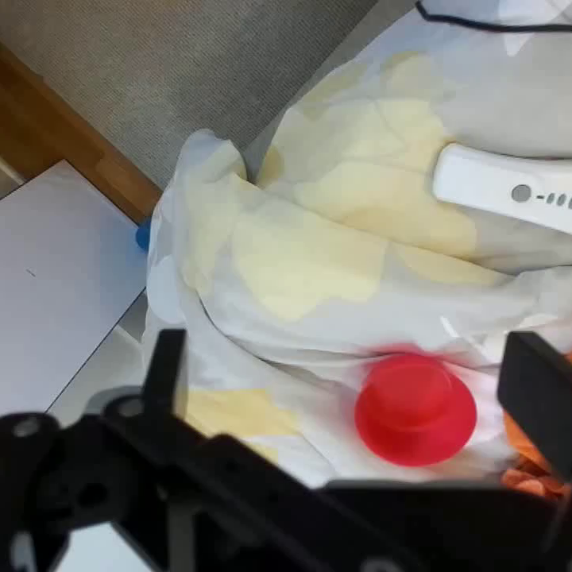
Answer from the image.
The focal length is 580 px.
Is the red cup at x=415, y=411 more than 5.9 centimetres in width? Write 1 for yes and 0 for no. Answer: 1
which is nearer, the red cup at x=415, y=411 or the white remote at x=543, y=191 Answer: The white remote is closer to the camera.
